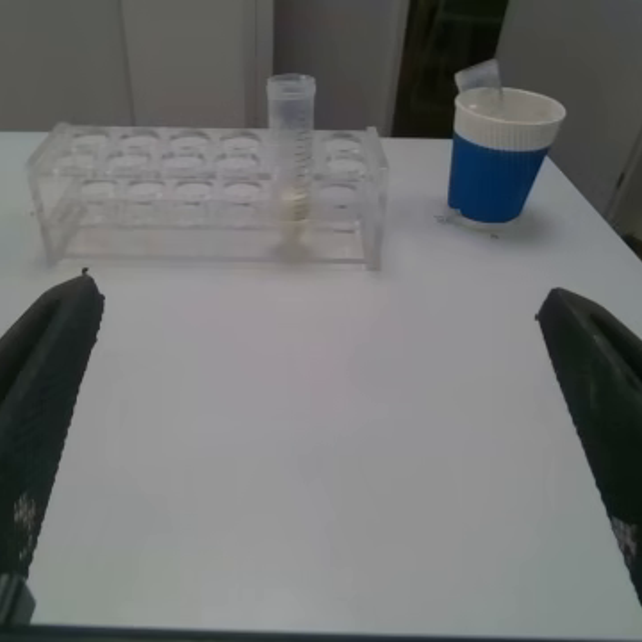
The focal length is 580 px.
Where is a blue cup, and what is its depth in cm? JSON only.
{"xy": [509, 122], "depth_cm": 39.6}
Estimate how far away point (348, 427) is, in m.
0.303
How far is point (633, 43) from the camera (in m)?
1.335
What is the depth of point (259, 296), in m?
0.387
